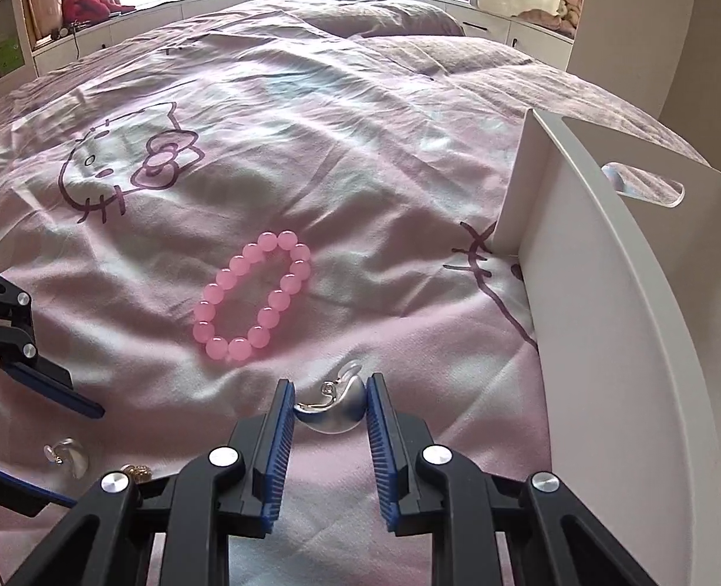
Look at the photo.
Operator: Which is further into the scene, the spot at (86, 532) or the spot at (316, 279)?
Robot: the spot at (316, 279)
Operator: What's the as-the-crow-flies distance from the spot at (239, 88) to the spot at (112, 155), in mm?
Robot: 150 mm
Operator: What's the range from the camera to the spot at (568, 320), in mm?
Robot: 142 mm
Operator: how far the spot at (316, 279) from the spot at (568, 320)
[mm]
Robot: 135 mm
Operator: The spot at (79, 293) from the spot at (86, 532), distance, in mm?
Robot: 176 mm
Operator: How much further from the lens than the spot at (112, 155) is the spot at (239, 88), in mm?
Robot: 81 mm
